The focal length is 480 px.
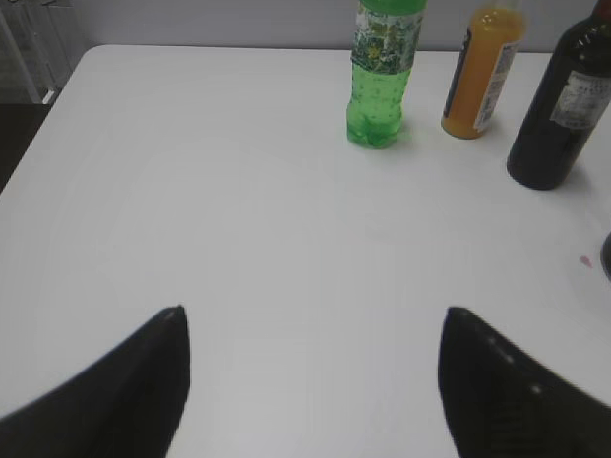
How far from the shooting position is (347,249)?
1.299 feet

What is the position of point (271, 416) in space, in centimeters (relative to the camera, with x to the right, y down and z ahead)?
(-2.2, 11.7, 30.7)

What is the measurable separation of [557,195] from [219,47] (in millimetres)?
423

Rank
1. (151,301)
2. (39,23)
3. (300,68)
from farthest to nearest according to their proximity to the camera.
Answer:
1. (39,23)
2. (300,68)
3. (151,301)

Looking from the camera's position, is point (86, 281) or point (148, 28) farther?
point (148, 28)

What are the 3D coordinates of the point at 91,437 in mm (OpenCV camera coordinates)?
(-31, 30, 71)

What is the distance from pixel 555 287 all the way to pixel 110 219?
363 millimetres

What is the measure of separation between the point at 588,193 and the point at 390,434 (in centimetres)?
30.1

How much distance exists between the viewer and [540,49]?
621mm

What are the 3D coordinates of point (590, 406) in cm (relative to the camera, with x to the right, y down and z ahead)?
(4.5, 2.8, 7.7)

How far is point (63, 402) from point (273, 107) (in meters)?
0.475

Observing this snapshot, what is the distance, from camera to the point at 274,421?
30.5 cm

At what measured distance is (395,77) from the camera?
0.427 meters

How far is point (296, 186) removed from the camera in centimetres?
44.3

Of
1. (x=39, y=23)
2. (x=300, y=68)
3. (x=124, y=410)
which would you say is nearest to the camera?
(x=124, y=410)

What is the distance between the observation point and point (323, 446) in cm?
29.6

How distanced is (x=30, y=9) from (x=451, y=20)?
40.80 inches

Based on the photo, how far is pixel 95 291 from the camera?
1.191 ft

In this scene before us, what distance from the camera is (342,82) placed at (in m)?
0.560

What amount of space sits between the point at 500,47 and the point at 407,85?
0.146m

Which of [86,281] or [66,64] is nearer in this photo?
[86,281]

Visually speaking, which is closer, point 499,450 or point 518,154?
point 499,450

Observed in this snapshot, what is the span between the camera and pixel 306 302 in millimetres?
362
